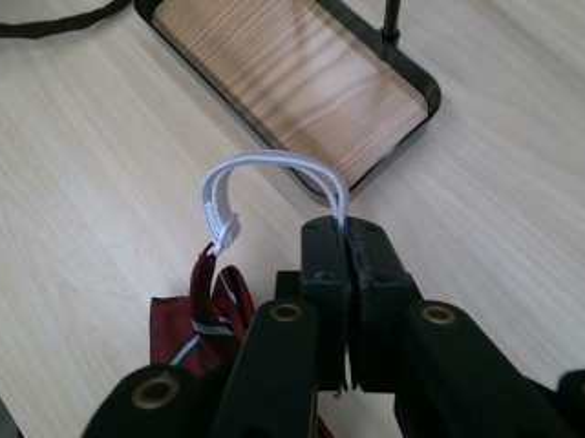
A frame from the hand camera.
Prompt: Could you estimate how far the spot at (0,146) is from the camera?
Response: 28.8 cm

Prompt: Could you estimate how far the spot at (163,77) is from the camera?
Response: 28.4 cm

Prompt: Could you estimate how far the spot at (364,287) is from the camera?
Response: 7.7 cm

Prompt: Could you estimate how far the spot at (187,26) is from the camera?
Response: 28.0 cm

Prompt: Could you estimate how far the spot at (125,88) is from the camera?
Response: 28.6 cm

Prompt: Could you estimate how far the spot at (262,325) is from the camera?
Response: 6.7 cm

